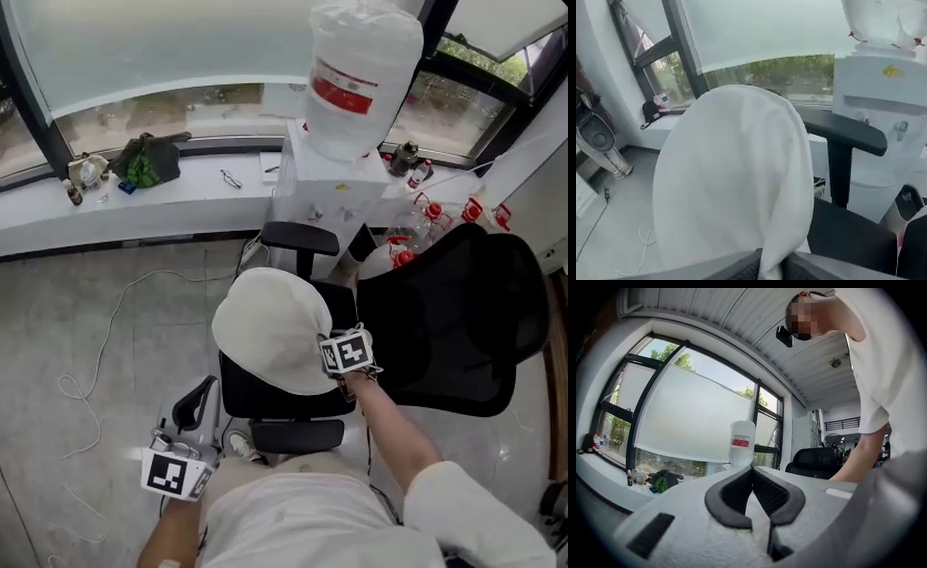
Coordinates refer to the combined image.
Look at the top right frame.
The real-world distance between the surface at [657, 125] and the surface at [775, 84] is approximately 1.315 m.
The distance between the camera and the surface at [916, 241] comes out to 0.210 m.
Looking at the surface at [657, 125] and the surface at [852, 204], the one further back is the surface at [657, 125].
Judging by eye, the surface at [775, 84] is 1.195 m from the camera.
